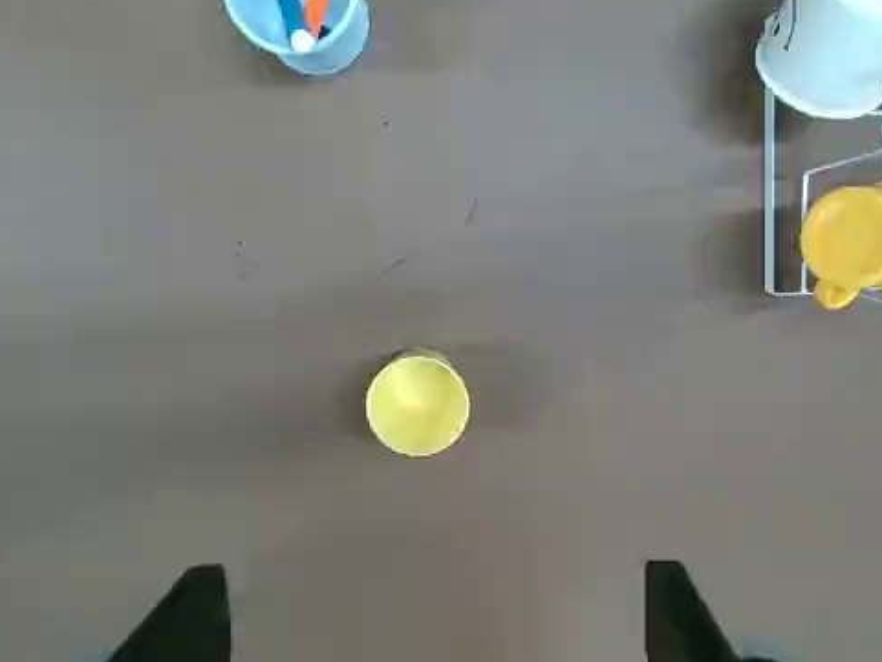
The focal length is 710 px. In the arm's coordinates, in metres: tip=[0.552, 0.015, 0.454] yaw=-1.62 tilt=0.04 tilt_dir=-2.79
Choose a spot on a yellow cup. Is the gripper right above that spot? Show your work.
Yellow cup: pixel (418, 406)
Spot straight below the gripper: (465, 303)
Offset right in the image ≈ -0.037 m
Offset up in the image ≈ -0.076 m
Image right, in the arm's axes = (cos(yaw), sin(yaw)) = (cos(-1.62), sin(-1.62)) = (-0.049, -0.999)
Image up, in the arm's axes = (-sin(yaw), cos(yaw)) = (0.999, -0.049)
Move = offset right · image right + offset up · image up = -0.037 · (-0.049, -0.999) + (-0.076) · (0.999, -0.049) = (-0.074, 0.041) m
New position = tip + move = (0.552, 0.015) + (-0.074, 0.041) = (0.478, 0.056) m
Length of the move = √((-0.074)² + 0.041²) = 0.085 m
Lined up (within 0.02 m)? 0.085 ≥ 0.02, so no
